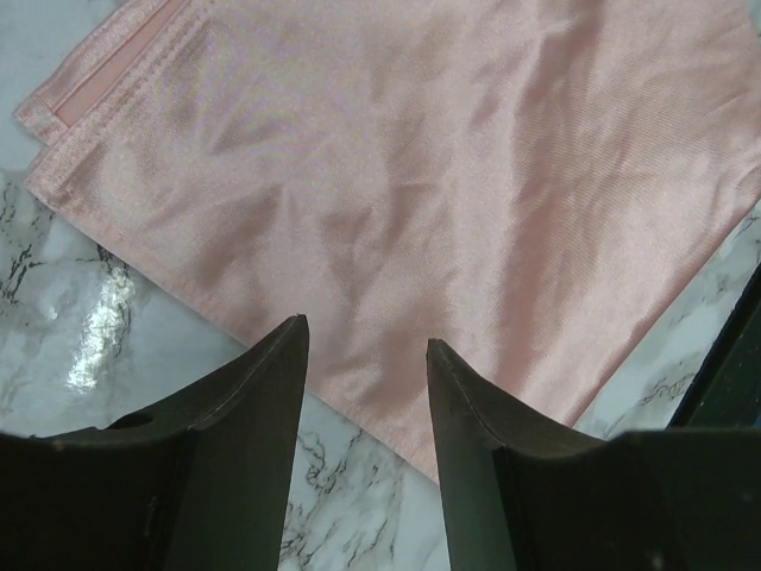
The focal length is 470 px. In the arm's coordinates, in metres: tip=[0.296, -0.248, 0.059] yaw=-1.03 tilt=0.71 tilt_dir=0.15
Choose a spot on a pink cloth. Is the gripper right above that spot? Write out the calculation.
Pink cloth: pixel (503, 179)
Spot straight below the gripper: (334, 314)
Error right in the picture ≈ 0.073 m
Error up in the picture ≈ 0.053 m
Picture right, in the arm's axes = (cos(yaw), sin(yaw)) = (cos(-1.03), sin(-1.03)) = (0.515, -0.857)
Picture up, in the arm's axes = (-sin(yaw), cos(yaw)) = (0.857, 0.515)
Move = error right × picture right + error up × picture up = 0.073 × (0.515, -0.857) + 0.053 × (0.857, 0.515) = (0.083, -0.035) m
New position = tip + move = (0.296, -0.248) + (0.083, -0.035) = (0.379, -0.283) m
Distance to move = √(0.083² + (-0.035)²) = 0.090 m
Lined up (within 0.02 m)? 0.090 ≥ 0.02, so no
